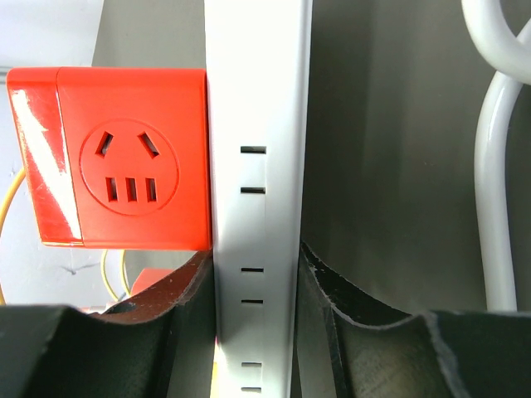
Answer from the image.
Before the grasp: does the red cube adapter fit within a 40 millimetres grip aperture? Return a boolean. false
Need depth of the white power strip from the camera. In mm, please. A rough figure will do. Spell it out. ninety millimetres
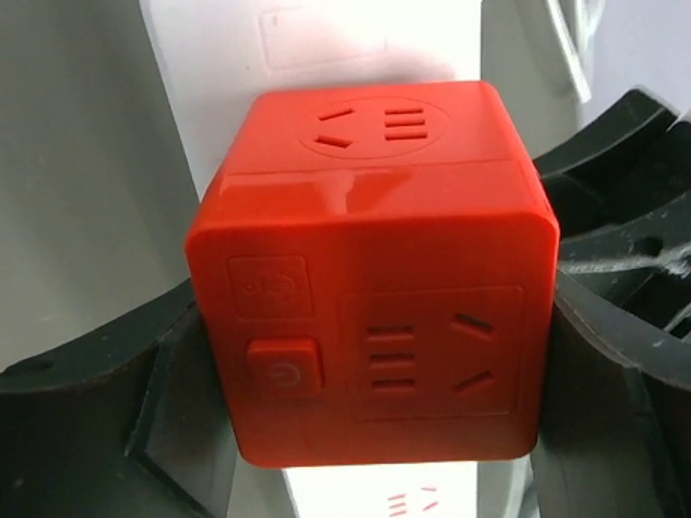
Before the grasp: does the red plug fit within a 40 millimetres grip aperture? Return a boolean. false
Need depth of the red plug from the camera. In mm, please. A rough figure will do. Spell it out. ninety-one millimetres
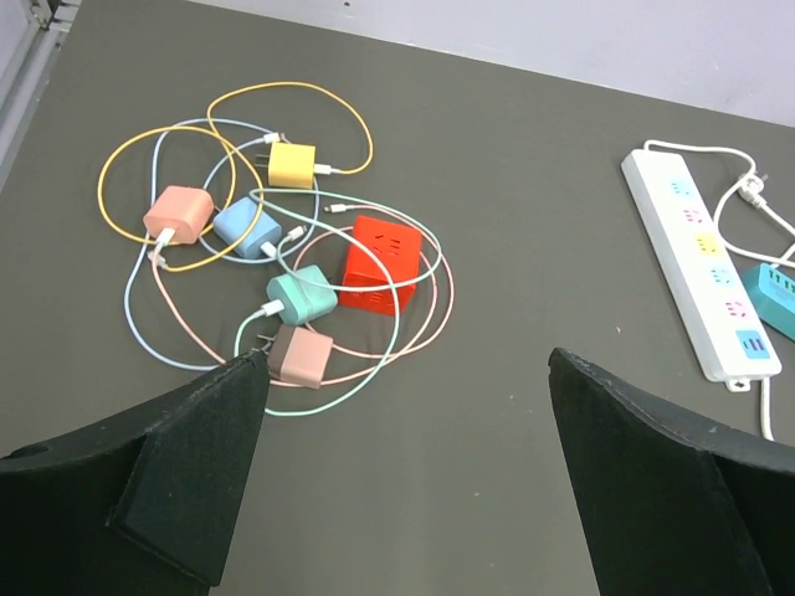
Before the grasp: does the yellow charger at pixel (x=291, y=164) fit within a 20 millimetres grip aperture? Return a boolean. false
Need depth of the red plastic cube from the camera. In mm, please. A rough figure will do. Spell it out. four hundred seventeen millimetres
